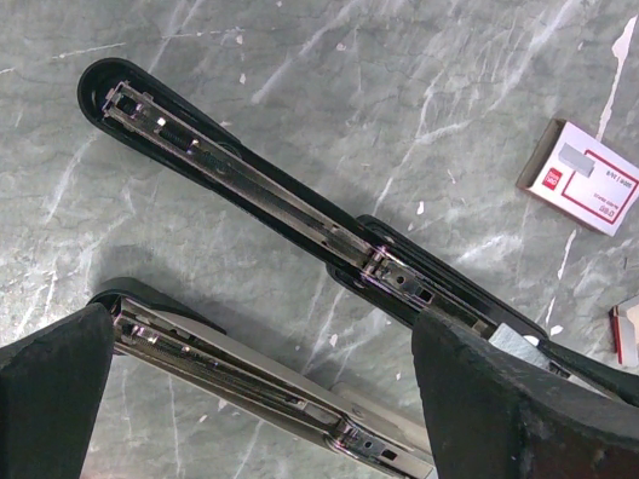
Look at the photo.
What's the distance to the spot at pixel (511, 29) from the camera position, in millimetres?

261 millimetres

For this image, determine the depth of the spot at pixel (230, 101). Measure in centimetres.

22.8 centimetres

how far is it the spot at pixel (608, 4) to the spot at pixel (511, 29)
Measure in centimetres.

5.6 centimetres

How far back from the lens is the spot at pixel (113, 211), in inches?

8.9 inches

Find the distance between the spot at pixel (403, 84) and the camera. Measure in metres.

0.251 metres

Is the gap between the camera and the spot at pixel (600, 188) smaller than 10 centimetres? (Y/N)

N

